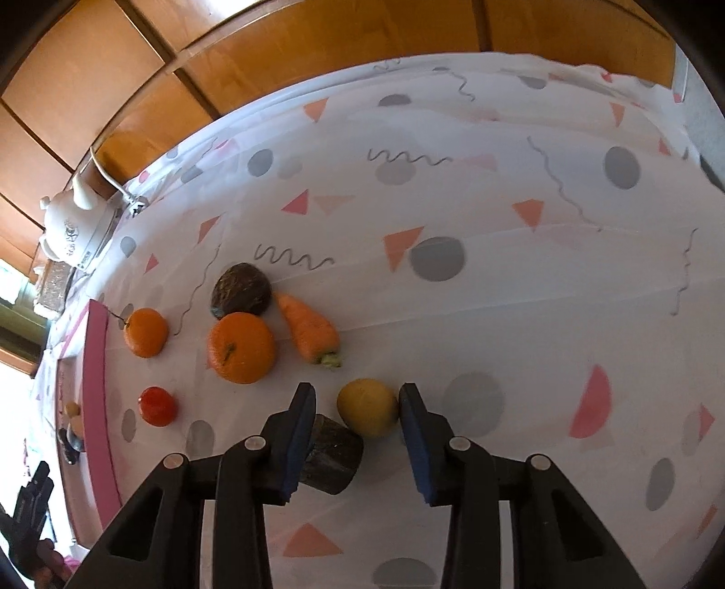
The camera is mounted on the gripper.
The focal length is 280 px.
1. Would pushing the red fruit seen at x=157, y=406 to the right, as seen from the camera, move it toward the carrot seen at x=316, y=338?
yes
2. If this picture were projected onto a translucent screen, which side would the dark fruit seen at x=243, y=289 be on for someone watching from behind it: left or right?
right
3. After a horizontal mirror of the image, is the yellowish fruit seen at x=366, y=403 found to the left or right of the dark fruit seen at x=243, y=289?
left
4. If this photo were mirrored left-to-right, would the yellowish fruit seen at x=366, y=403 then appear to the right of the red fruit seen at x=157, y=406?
no
